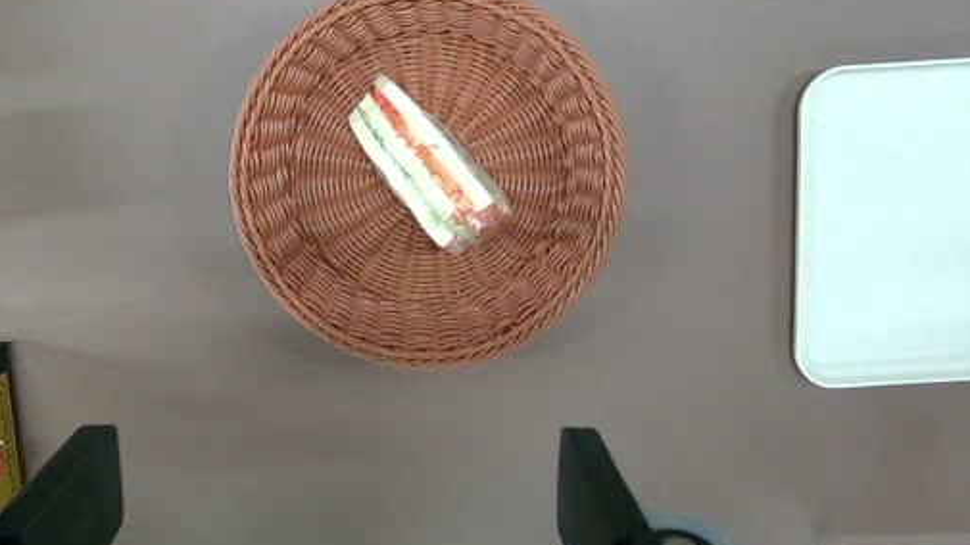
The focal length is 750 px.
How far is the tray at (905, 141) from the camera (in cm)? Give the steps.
Actual span ≈ 26.4 cm
Edges: (902, 64), (902, 382)
Apparent span = 382 − 64 = 318 px
Depth = focal length × actual span ÷ apparent span = 750 × 26.4 ÷ 318 = 62.3 cm
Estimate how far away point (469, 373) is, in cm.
63.2
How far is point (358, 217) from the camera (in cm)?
60.2
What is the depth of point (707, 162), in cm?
60.0
